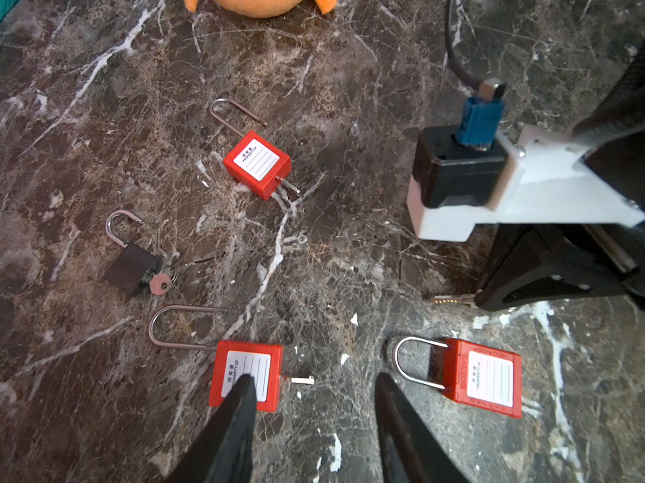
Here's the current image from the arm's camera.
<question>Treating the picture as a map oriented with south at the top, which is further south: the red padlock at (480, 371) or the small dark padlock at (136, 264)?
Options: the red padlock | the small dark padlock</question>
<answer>the small dark padlock</answer>
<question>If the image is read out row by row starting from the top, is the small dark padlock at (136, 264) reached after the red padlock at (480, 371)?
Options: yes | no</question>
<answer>no</answer>
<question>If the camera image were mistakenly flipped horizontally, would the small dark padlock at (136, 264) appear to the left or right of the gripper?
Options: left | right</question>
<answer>right</answer>
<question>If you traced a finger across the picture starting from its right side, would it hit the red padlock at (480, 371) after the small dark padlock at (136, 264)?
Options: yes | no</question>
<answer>no</answer>
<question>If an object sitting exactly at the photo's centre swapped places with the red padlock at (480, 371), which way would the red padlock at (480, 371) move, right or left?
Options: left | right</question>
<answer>left</answer>
